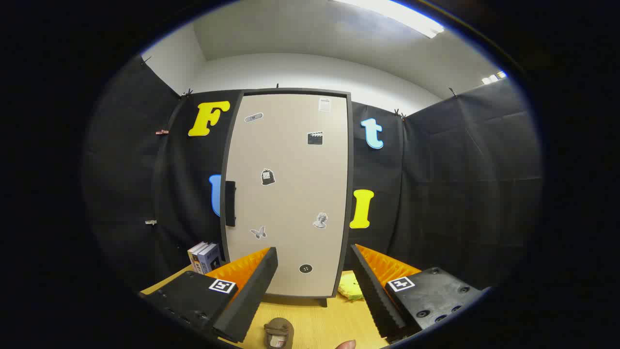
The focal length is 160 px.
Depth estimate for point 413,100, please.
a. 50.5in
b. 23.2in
a
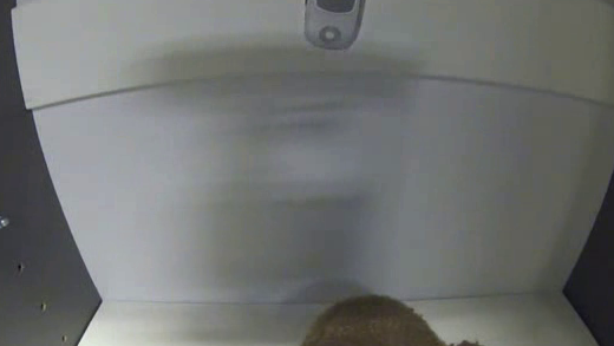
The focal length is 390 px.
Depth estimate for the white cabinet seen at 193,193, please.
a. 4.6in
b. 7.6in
b
